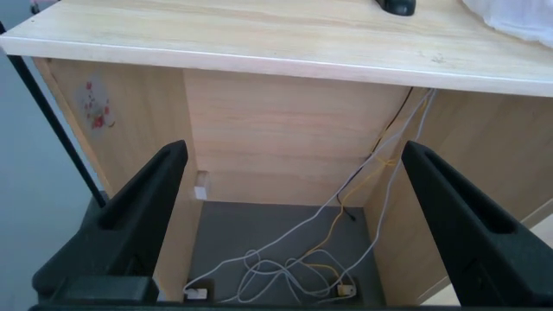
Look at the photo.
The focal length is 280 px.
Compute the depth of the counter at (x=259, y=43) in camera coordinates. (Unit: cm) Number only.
28.7
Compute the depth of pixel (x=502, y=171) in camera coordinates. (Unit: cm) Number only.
61.5
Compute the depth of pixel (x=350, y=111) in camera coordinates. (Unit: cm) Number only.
92.6
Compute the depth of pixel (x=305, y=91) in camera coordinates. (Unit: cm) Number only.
87.3
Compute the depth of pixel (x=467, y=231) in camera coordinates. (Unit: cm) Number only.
8.9
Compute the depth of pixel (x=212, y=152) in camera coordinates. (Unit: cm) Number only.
104.6
